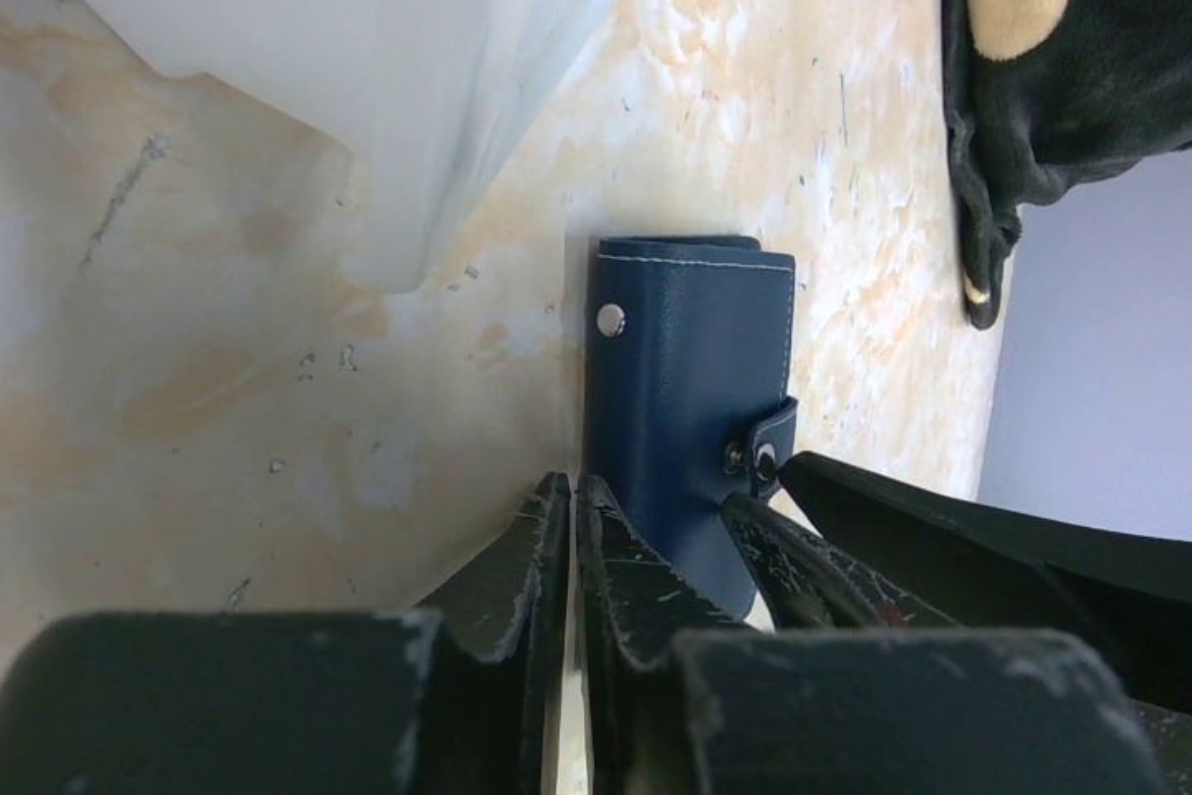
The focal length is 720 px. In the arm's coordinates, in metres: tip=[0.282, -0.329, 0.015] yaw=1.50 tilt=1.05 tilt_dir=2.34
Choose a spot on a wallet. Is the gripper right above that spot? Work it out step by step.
Wallet: at (689, 297)
Where the gripper would land: (549, 485)
Gap right in the picture ≈ 0.025 m
Gap up in the picture ≈ 0.040 m
Picture right, in the arm's axes = (cos(yaw), sin(yaw)) = (cos(1.50), sin(1.50)) = (0.071, 0.997)
Picture up, in the arm's axes = (-sin(yaw), cos(yaw)) = (-0.997, 0.071)
Move = gap right · picture right + gap up · picture up = 0.025 · (0.071, 0.997) + 0.040 · (-0.997, 0.071) = (-0.038, 0.028) m
Target = tip + move = (0.282, -0.329) + (-0.038, 0.028) = (0.244, -0.301) m
Length of the move = √((-0.038)² + 0.028²) = 0.047 m
Lined up (within 0.02 m)? 0.047 ≥ 0.02, so no
